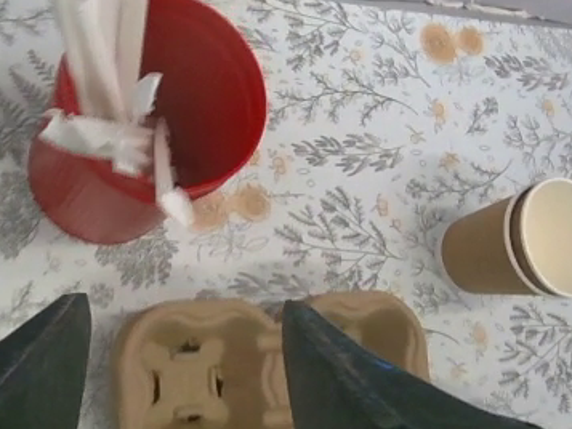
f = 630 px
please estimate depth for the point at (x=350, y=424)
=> 9 centimetres, roughly.
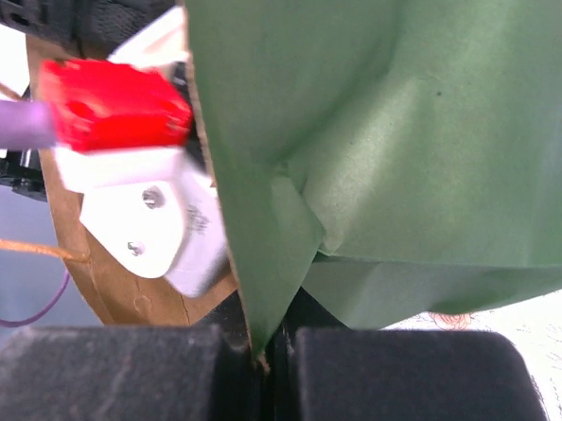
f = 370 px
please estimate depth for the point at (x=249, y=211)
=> 8 centimetres, roughly.
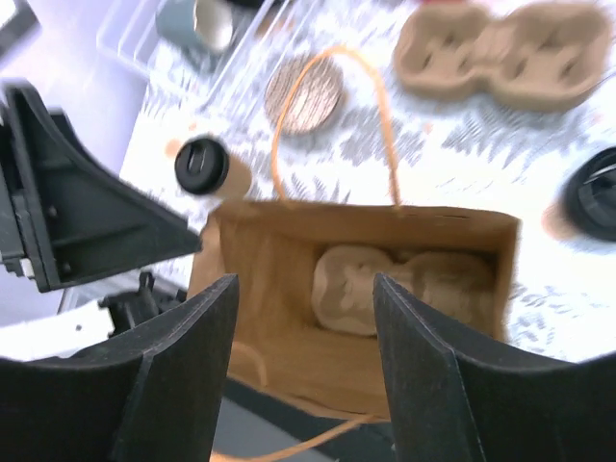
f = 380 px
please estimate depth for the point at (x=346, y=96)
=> 55 centimetres, roughly.
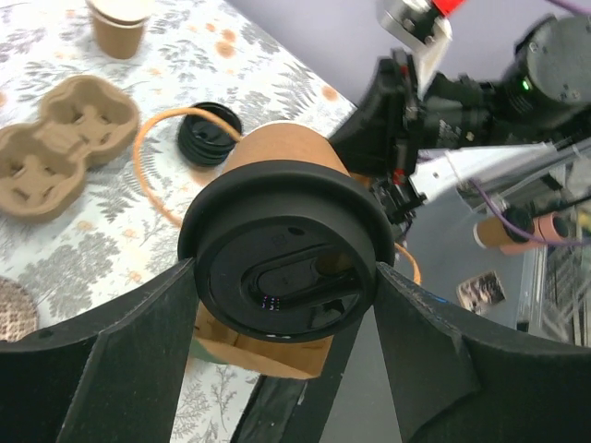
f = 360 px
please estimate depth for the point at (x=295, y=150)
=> 15 centimetres, roughly.
